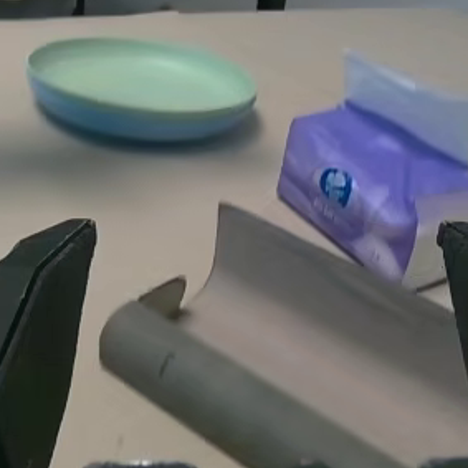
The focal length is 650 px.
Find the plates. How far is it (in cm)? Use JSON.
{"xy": [143, 90], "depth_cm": 54.9}
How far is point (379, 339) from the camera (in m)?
0.285
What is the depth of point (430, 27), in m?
1.042
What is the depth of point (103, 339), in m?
0.273
